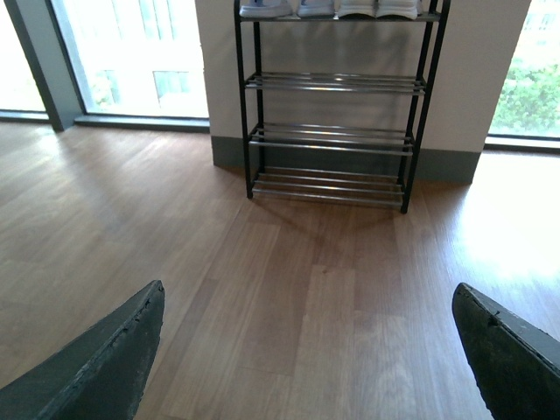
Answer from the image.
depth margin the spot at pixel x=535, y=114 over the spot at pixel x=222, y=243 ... 33.6 cm
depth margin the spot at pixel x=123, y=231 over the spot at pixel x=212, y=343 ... 31.1 cm
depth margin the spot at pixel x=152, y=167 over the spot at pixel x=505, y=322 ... 128.5 cm
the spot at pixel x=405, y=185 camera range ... 116.3 cm
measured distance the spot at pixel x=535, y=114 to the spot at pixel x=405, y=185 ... 64.2 cm
